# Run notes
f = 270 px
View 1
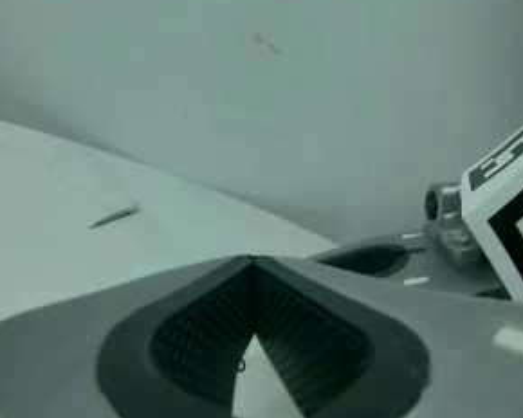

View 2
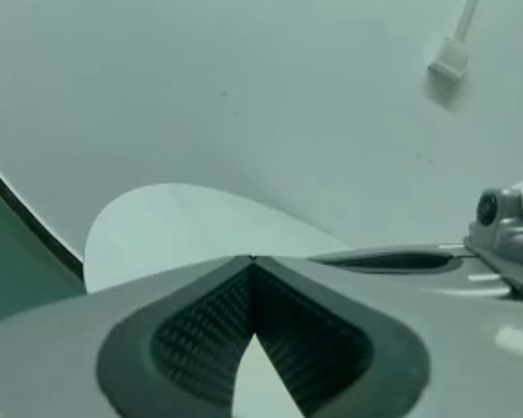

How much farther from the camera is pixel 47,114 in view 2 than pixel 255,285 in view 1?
0.752 m

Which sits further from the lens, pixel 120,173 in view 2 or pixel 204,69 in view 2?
Pixel 120,173 in view 2

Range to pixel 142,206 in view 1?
0.404 m

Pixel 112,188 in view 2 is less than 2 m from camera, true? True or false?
True

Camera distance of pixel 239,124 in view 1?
0.509 m

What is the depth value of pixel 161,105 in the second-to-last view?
0.448 m

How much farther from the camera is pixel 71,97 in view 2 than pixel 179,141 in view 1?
0.326 m

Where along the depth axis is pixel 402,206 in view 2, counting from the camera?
0.743 m

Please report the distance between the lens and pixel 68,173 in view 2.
0.930 m

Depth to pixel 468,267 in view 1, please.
0.122 m

